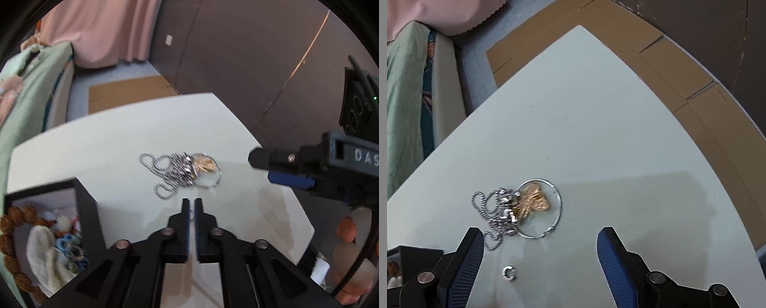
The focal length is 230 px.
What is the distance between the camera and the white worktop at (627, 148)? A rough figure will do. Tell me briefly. About 7 inches from the camera.
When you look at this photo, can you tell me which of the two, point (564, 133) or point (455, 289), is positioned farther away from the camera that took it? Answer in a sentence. That's point (564, 133).
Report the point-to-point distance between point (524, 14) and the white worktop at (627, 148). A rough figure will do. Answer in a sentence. That's roughly 52 inches.
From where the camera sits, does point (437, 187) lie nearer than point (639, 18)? yes
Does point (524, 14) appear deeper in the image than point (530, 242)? yes
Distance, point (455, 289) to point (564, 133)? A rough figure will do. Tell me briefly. Close to 6 inches.
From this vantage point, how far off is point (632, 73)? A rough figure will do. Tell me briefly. Approximately 7 inches.
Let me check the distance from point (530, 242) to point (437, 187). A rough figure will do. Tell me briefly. Around 6 inches.
